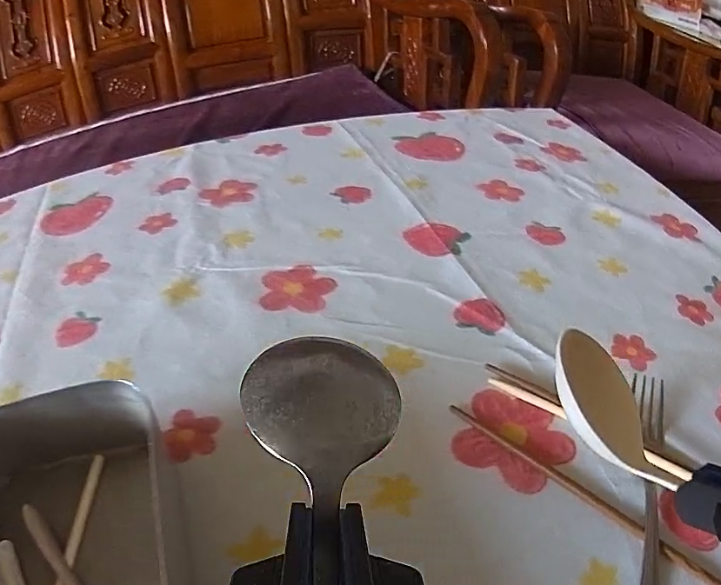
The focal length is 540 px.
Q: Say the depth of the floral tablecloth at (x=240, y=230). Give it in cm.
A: 44.3
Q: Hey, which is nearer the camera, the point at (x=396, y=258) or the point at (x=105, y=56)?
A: point at (x=396, y=258)
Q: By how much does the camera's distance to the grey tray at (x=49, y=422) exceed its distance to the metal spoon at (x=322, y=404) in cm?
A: 10.2
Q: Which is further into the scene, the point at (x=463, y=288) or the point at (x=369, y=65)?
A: point at (x=369, y=65)
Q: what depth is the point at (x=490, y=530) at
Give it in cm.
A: 23.5
